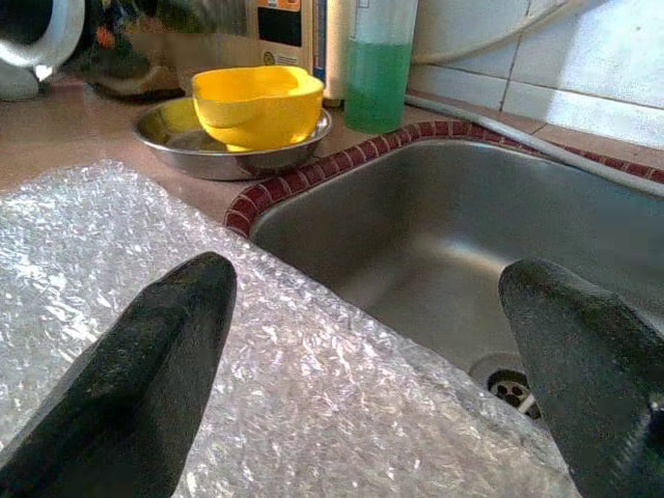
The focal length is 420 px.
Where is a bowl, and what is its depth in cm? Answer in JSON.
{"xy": [261, 108], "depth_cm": 30.1}
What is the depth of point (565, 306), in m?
0.078
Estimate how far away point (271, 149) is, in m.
0.309
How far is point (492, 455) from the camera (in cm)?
12.2
